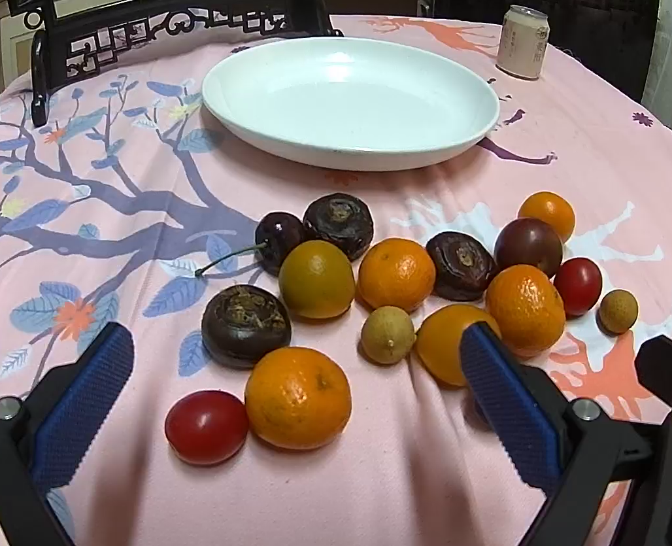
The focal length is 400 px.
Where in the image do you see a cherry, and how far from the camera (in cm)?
(279, 231), 20.3 cm

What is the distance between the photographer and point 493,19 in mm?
984

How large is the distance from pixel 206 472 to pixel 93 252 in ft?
0.487

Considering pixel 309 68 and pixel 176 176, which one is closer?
pixel 176 176

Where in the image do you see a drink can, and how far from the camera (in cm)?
[524,42], 40.4 cm

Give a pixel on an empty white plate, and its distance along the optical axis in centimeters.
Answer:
(351, 107), 33.6 centimeters

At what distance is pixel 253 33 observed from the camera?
0.463 metres

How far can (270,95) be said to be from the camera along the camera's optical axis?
0.341m

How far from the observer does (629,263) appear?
0.230m

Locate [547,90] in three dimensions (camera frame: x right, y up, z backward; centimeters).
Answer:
(27.1, 21.2, -41.3)

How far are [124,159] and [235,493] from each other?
25.2cm

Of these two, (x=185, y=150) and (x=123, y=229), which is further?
(x=185, y=150)

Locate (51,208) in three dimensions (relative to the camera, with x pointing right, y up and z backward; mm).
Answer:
(-201, 39, -232)

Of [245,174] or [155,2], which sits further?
[155,2]

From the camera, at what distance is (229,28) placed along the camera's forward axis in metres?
0.446

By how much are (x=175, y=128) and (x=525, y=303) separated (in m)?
0.291

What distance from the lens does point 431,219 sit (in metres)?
0.247

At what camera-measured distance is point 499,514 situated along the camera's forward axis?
0.437ft

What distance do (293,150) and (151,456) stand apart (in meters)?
0.187

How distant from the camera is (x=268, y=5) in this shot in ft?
1.424
